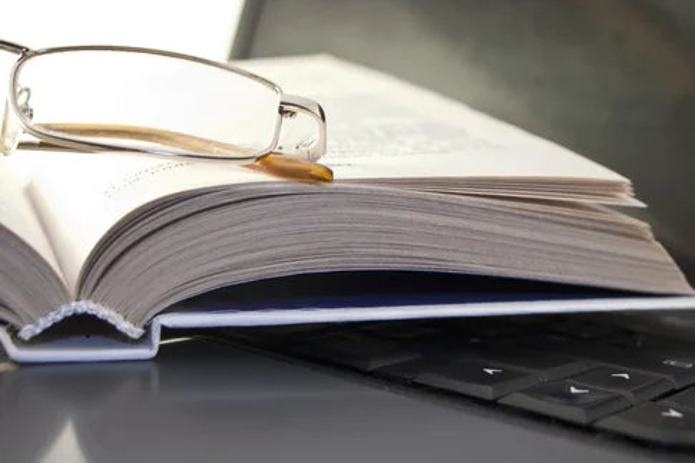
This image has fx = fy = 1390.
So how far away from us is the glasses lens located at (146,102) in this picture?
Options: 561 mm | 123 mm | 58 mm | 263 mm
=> 263 mm
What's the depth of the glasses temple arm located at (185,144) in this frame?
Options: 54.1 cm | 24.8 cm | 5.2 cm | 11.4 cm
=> 24.8 cm
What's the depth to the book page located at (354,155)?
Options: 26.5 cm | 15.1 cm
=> 26.5 cm
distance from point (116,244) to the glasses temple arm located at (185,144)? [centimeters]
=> 2.9 cm
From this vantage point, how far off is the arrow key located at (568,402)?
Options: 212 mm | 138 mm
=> 212 mm
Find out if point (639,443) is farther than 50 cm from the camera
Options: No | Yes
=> No
